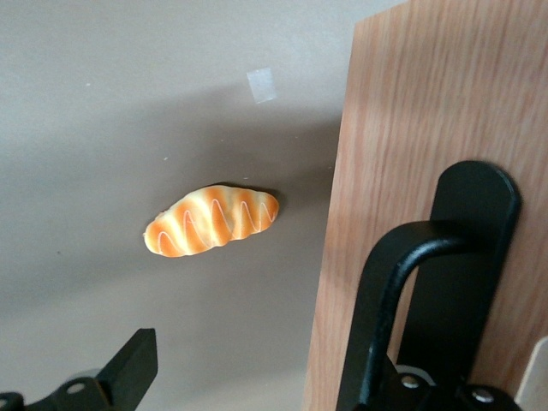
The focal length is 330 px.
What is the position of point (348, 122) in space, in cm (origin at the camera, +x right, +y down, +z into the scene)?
(3.6, -4.4, 16.6)

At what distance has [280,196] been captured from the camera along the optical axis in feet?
1.224

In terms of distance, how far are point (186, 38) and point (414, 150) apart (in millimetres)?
254

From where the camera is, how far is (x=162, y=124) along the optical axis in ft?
1.029

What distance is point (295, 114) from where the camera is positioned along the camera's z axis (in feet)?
1.148

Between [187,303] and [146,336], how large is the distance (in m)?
0.252

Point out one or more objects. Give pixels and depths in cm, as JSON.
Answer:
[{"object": "handle", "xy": [402, 282], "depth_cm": 10.3}, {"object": "glazed bread roll", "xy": [211, 221], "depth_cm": 31.6}]

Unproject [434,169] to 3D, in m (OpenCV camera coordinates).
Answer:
(0.058, -0.015, 0.121)

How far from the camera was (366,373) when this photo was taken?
11.1cm

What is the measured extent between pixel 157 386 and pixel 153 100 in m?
0.330

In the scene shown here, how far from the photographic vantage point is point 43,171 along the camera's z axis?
0.970ft

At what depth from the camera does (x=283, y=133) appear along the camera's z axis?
1.156ft

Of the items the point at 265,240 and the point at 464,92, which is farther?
the point at 265,240

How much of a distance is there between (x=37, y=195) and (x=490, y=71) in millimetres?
347

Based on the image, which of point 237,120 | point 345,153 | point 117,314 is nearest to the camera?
point 345,153

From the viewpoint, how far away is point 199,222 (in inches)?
12.40

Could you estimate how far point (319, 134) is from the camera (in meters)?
0.365

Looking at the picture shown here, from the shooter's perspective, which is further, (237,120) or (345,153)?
(237,120)
